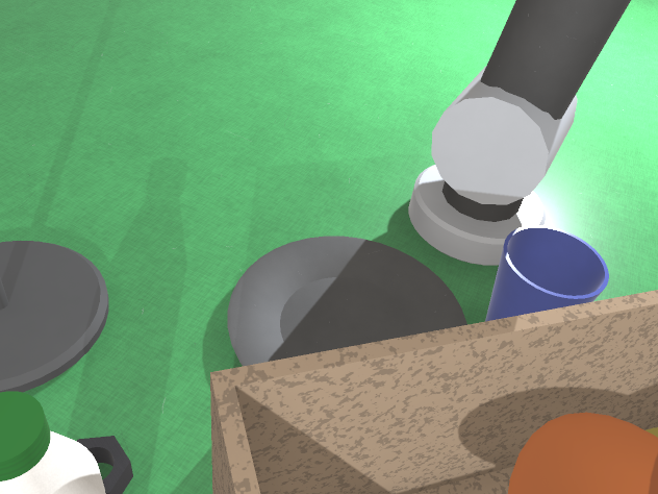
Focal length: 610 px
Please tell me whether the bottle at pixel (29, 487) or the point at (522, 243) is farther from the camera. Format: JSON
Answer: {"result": "point at (522, 243)"}
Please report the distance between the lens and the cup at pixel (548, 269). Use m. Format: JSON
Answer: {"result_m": 0.512}
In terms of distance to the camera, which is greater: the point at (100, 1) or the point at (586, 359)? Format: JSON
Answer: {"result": "point at (100, 1)"}
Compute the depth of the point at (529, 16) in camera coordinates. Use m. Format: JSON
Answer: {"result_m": 0.468}
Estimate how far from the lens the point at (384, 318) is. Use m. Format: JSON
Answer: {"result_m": 0.523}
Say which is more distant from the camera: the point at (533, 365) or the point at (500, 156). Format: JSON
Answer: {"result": "point at (500, 156)"}
